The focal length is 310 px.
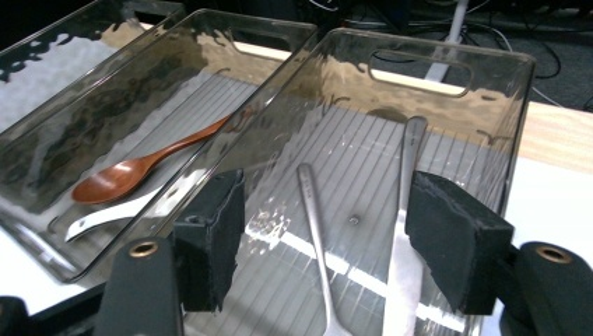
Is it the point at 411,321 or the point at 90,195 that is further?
the point at 90,195

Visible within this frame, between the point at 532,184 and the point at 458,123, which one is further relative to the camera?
the point at 458,123

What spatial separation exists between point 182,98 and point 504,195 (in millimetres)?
331

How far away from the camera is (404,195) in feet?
0.778

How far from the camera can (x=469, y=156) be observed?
25.2 centimetres

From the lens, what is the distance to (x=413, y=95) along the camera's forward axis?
273 mm

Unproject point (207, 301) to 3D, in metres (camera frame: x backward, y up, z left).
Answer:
(-0.072, -0.032, 0.021)

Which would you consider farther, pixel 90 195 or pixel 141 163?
pixel 141 163

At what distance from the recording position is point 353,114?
0.990ft

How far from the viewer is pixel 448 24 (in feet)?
4.940

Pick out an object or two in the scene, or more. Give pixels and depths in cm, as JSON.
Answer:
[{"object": "wooden spoon", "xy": [132, 171], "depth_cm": 28.1}]

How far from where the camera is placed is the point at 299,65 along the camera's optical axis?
0.255 metres

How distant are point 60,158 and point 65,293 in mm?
122

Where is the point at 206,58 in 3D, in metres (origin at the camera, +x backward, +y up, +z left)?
(-0.374, 0.135, 0.111)

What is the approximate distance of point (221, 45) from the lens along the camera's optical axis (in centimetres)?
35.0

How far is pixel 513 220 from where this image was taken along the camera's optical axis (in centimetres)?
21.2

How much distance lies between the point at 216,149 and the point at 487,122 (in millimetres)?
220

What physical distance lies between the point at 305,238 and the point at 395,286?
2.74 inches
